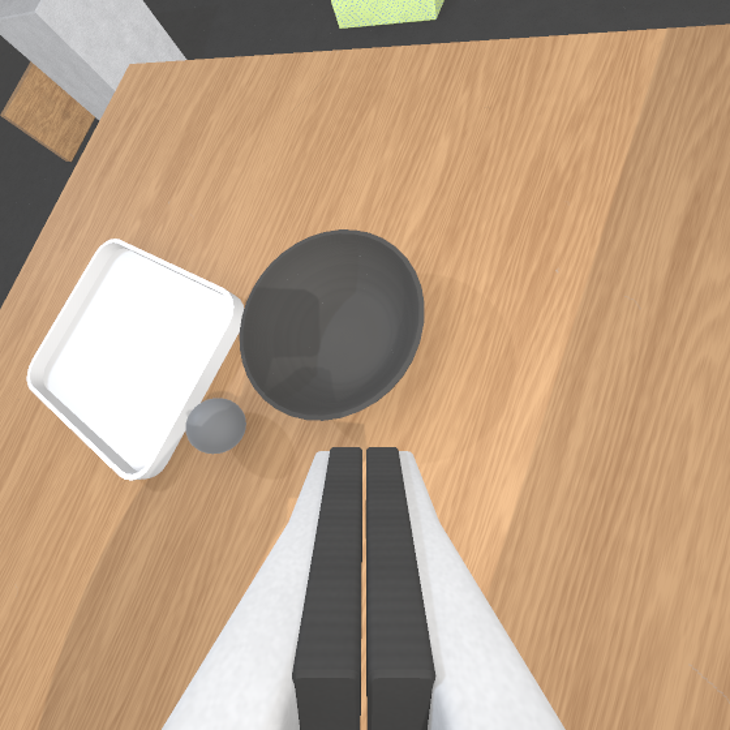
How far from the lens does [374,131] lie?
277mm

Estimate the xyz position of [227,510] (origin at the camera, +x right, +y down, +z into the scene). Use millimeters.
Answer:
(-102, 107, 239)

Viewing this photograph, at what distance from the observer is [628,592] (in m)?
0.160

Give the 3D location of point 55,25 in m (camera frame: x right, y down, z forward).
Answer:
(-1.075, -1.179, 1.122)

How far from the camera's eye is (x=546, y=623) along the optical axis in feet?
0.549

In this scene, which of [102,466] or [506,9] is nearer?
[102,466]

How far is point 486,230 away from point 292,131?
0.713ft

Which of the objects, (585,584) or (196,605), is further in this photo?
(196,605)

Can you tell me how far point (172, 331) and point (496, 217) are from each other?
0.932 ft

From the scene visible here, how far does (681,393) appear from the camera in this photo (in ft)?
0.564

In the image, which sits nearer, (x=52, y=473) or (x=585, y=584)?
(x=585, y=584)

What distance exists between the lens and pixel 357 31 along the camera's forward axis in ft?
4.223

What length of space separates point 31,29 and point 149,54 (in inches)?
14.65

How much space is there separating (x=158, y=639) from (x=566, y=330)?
0.350m

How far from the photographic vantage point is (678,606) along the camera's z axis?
6.06 inches

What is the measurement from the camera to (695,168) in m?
0.194

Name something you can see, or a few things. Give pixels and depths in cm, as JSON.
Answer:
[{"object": "ball", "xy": [215, 425], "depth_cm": 21.7}, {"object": "bowl", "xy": [331, 325], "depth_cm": 24.2}, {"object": "tray", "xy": [133, 356], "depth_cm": 30.2}]

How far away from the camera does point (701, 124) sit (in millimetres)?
199
